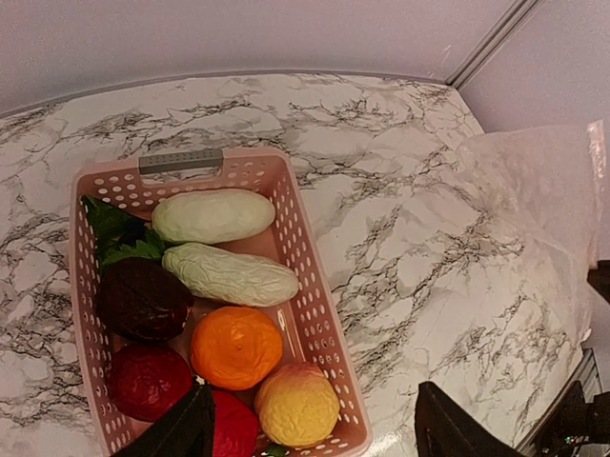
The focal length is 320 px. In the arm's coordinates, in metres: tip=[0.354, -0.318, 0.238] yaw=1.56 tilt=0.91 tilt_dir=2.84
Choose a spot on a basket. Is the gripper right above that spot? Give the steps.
Basket: at (308, 323)
Going straight down, the gripper lands at: (242, 383)
Error right in the image ≈ 0.066 m
Error up in the image ≈ 0.059 m
Image right, in the arm's axes = (cos(yaw), sin(yaw)) = (cos(1.56), sin(1.56)) = (0.011, 1.000)
Image up, in the arm's axes = (-sin(yaw), cos(yaw)) = (-1.000, 0.011)
Move = error right * image right + error up * image up = 0.066 * (0.011, 1.000) + 0.059 * (-1.000, 0.011) = (-0.058, 0.067) m
Goal = tip + move = (0.354, -0.318) + (-0.058, 0.067) = (0.296, -0.251) m
Length of the move = sqrt((-0.058)^2 + 0.067^2) = 0.089 m
Lined up (within 0.02 m)? 0.089 >= 0.02, so no
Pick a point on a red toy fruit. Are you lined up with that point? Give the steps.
Red toy fruit: at (149, 378)
Going straight down, the gripper lands at: (242, 383)
Error right in the image ≈ -0.074 m
Error up in the image ≈ -0.002 m
Image right, in the arm's axes = (cos(yaw), sin(yaw)) = (cos(1.56), sin(1.56)) = (0.011, 1.000)
Image up, in the arm's axes = (-sin(yaw), cos(yaw)) = (-1.000, 0.011)
Move = error right * image right + error up * image up = -0.074 * (0.011, 1.000) + (-0.002) * (-1.000, 0.011) = (0.001, -0.074) m
Goal = tip + move = (0.354, -0.318) + (0.001, -0.074) = (0.355, -0.392) m
Length of the move = sqrt(0.001^2 + (-0.074)^2) = 0.074 m
Lined up (within 0.02 m)? 0.074 >= 0.02, so no
